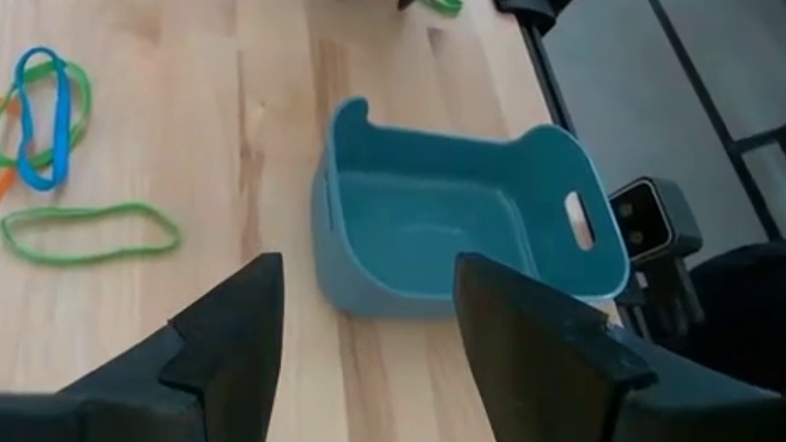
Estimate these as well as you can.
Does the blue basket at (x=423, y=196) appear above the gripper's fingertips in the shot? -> Yes.
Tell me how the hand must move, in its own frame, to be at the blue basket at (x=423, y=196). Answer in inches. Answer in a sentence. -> The fingertips will meet the blue basket at (x=423, y=196) after a gripper-frame move of 2.0 inches right, 2.3 inches down and 8.3 inches forward.
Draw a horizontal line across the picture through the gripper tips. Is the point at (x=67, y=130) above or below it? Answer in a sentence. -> The point at (x=67, y=130) appears above the gripper tips in the picture.
